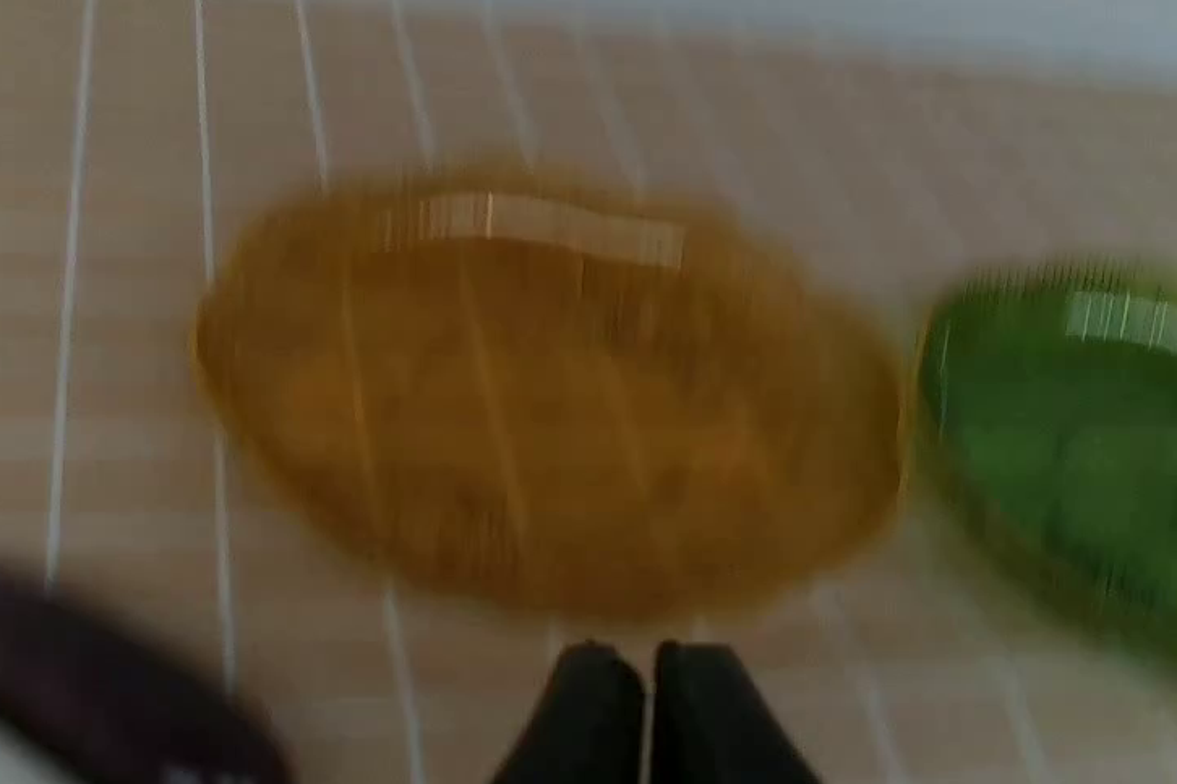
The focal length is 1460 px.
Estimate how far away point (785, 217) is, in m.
0.523
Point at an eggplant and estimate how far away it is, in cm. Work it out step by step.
Location: (138, 728)
Edge pixels: (10, 725), (96, 611)
Span in pixels = √((96 - 10)² + (725 - 611)²) = 143 px
True span ≈ 2.8 cm
Distance from the camera = focal length · true span / span in pixels = 1460 · 2.8 / 143 = 28.6 cm
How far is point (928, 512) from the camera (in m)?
0.405
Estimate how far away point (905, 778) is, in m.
0.359
